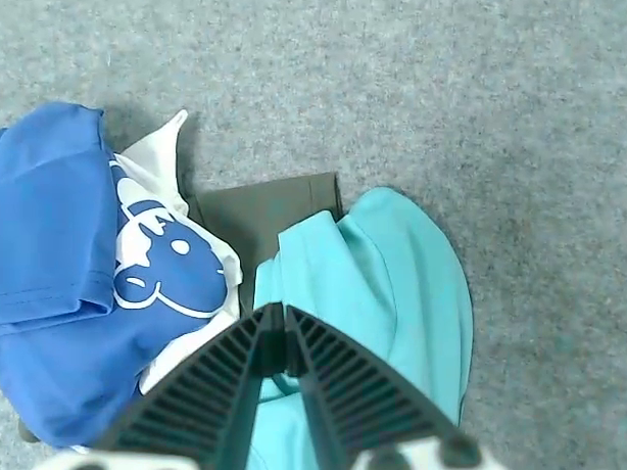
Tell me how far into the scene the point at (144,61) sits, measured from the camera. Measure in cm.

32.5 centimetres.

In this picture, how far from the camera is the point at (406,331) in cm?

26.3 centimetres.

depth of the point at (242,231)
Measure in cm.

29.8 centimetres.

